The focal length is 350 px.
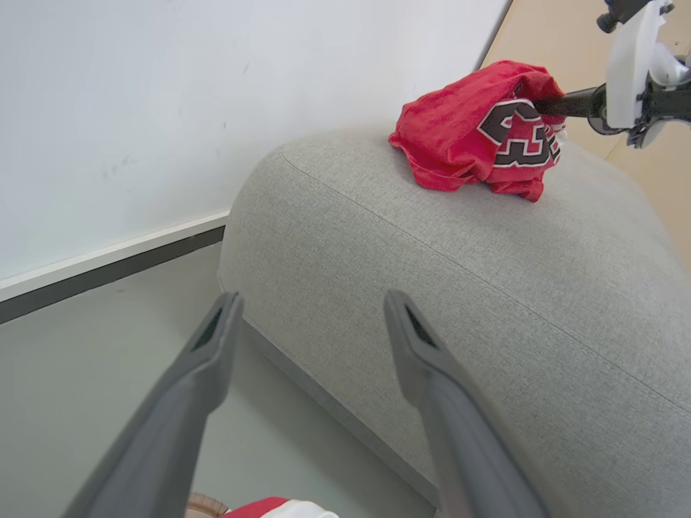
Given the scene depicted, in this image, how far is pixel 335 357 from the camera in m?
0.399

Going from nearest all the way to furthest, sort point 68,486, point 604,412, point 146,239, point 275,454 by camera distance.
1. point 604,412
2. point 68,486
3. point 275,454
4. point 146,239

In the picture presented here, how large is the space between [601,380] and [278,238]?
0.325 m

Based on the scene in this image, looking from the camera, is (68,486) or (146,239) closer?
(68,486)

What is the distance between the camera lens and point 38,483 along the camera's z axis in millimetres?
321

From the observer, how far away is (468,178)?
1.285 feet

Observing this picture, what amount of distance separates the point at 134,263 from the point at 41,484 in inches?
14.32

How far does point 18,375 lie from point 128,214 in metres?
0.276

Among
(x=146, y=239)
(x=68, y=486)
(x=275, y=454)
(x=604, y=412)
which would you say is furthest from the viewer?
(x=146, y=239)

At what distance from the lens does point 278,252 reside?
0.400 m

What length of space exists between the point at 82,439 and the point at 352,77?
0.871 metres

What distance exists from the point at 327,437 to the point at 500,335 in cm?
30.9

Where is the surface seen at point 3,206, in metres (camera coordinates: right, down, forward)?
(-0.418, -0.066, 0.375)

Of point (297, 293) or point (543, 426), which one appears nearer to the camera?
point (543, 426)

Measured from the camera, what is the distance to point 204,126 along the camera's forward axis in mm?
575

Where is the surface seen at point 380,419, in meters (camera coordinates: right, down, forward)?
(0.039, 0.182, 0.395)

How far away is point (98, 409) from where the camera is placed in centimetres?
40.4

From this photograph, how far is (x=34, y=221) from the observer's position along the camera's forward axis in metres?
0.415

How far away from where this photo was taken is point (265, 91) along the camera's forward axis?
2.119ft

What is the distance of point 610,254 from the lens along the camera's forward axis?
1.274ft

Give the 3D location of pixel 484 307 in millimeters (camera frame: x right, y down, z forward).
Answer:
(123, 44, 325)
